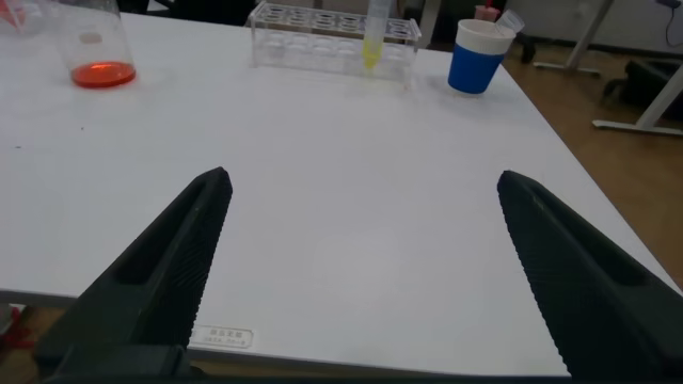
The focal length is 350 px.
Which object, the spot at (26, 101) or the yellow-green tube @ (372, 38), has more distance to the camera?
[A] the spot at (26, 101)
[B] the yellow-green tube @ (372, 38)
B

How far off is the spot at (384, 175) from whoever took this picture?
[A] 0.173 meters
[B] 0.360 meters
B

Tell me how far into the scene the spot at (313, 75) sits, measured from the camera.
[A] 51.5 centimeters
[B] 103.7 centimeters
A

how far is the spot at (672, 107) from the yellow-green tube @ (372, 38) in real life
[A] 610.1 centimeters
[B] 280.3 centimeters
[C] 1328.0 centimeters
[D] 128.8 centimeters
B

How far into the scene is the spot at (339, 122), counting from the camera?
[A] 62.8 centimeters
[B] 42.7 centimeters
B

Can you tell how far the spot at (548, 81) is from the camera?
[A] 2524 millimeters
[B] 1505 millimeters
A

